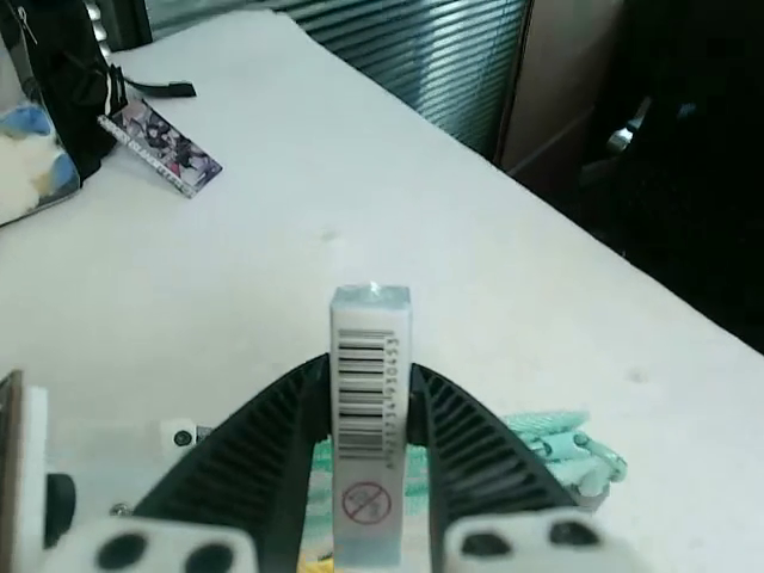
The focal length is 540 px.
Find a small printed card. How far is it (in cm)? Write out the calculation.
Location: (161, 146)
Edges: (120, 111), (206, 184)
Apparent span = √((206 − 120)² + (184 − 111)²) = 113 px
True span ≈ 9.4 cm
Depth = focal length × true span / apparent span = 540 × 9.4 / 113 = 44.9 cm
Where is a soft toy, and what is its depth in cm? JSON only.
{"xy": [30, 167], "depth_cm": 40.8}
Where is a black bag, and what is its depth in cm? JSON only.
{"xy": [72, 84], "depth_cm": 42.1}
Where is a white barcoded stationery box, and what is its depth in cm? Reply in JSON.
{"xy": [371, 395], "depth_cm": 12.5}
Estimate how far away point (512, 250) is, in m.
0.480
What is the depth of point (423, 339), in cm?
41.4
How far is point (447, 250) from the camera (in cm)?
47.3
